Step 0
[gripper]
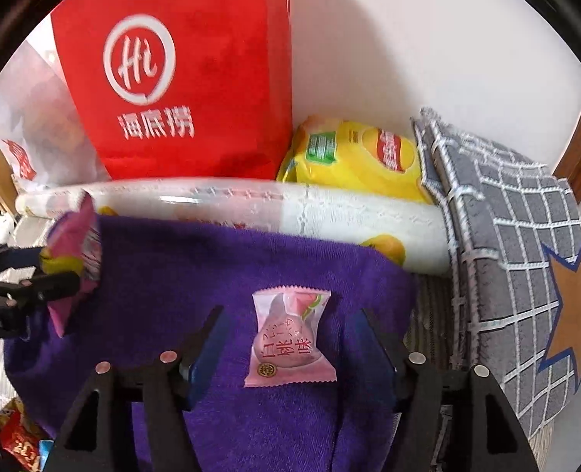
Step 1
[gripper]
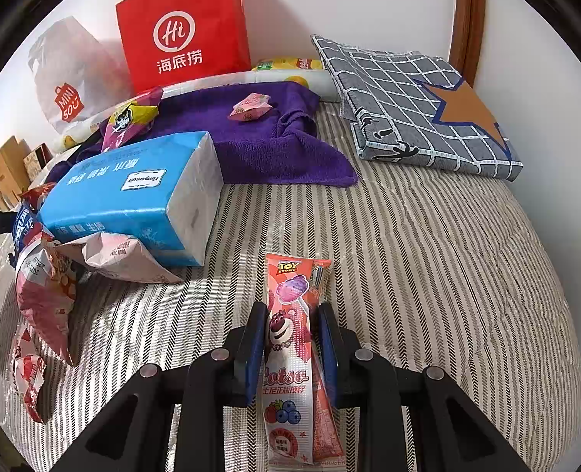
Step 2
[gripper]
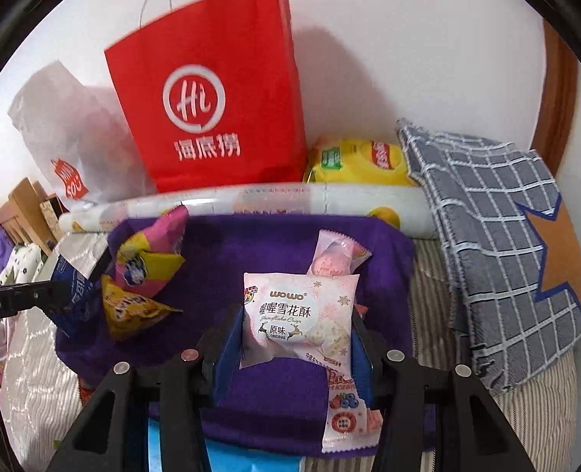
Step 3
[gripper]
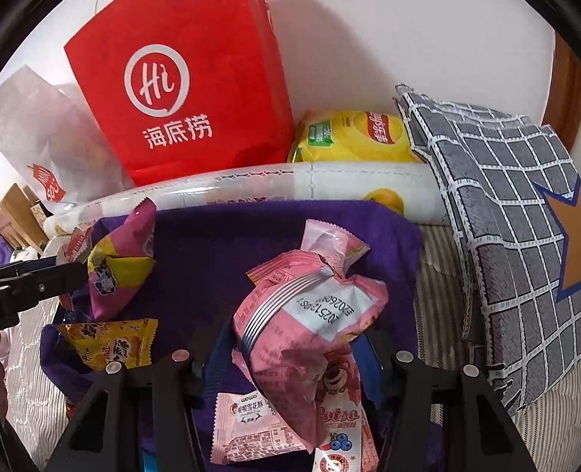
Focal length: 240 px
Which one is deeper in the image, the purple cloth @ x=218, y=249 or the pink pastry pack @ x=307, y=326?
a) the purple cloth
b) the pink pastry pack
a
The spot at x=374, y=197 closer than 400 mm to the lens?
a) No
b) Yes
b
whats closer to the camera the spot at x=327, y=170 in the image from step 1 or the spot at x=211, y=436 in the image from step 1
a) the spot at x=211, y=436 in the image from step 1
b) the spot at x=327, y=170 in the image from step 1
a
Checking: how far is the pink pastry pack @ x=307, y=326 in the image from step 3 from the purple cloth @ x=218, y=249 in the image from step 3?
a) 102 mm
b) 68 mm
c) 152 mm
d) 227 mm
c
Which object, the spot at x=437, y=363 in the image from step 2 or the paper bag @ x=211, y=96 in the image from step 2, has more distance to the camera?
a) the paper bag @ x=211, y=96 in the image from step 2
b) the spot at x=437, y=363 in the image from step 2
a
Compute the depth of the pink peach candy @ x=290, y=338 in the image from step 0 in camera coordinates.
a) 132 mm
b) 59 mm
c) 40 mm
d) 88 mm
a
